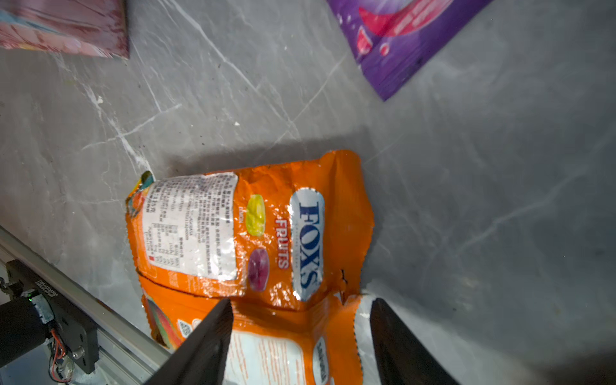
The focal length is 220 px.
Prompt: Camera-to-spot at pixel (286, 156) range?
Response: 11.9 cm

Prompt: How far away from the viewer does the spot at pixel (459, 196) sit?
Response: 9.1 cm

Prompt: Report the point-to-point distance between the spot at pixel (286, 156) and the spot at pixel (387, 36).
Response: 6.7 cm

